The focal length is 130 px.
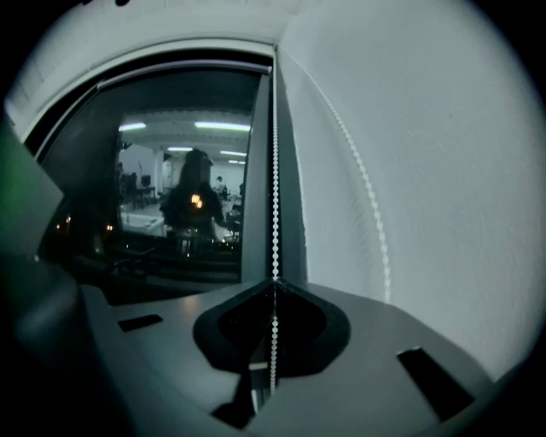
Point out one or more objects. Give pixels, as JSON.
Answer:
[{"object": "bead chain", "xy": [275, 189]}, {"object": "white wall", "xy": [426, 171]}]

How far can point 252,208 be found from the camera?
0.153 metres
